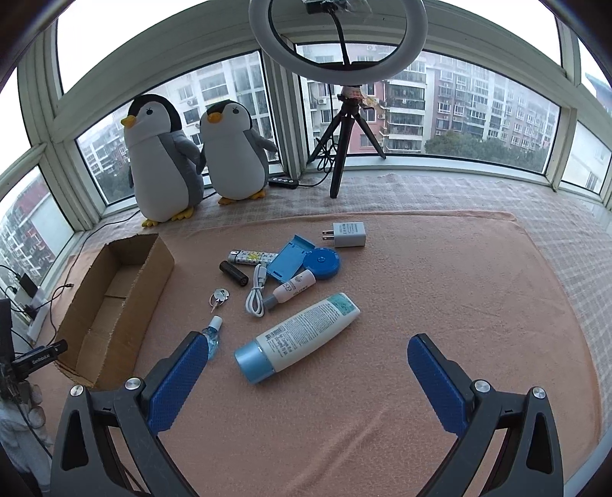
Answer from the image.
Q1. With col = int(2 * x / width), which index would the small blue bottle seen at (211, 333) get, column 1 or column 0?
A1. column 0

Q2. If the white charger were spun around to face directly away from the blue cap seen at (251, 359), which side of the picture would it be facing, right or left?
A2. right

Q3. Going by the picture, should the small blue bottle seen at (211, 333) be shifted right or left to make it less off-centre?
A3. right

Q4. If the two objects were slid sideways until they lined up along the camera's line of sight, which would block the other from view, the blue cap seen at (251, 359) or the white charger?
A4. the blue cap

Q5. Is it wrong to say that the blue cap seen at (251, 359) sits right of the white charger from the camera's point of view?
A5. yes

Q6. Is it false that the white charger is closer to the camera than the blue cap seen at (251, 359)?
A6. yes

